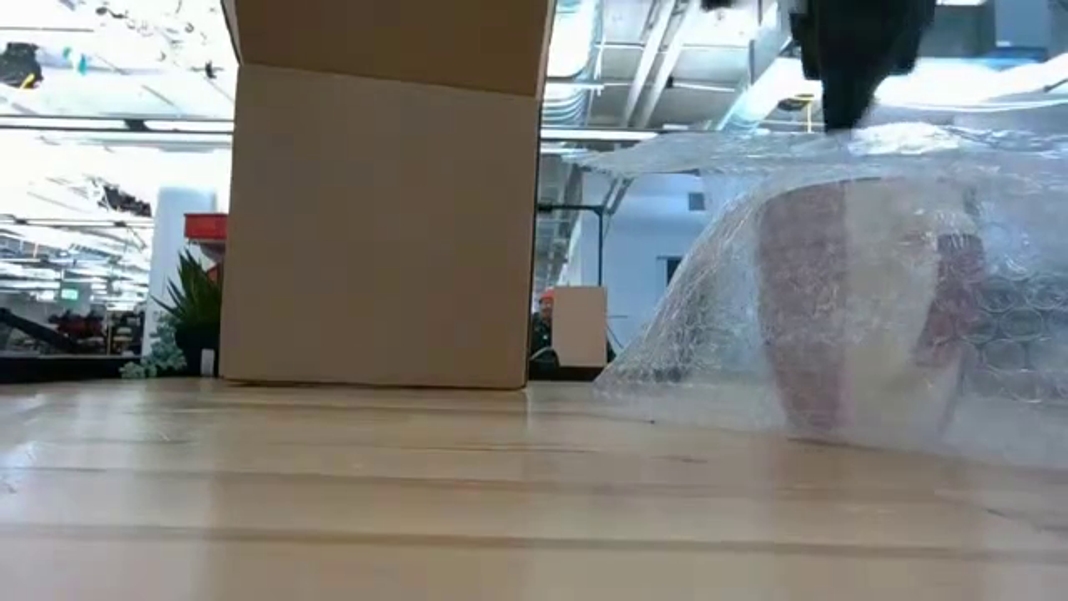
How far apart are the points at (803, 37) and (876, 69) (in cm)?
6.9
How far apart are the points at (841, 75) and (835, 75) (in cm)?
0.2
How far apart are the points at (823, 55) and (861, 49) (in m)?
0.014
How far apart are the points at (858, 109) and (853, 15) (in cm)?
3.7
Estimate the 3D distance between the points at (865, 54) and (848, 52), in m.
0.006
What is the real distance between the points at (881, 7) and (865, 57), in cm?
1.9
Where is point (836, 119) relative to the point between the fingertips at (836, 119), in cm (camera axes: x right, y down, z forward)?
-0.1, 0.0, -0.1
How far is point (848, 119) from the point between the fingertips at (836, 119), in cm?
0.5
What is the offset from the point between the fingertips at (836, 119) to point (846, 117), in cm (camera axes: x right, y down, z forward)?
0.2, 0.1, -0.5
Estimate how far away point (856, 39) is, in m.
0.222
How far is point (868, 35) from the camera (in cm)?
22.0
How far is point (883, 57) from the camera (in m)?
0.221
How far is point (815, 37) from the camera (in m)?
0.263
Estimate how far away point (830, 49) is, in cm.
22.8
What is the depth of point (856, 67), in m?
0.223
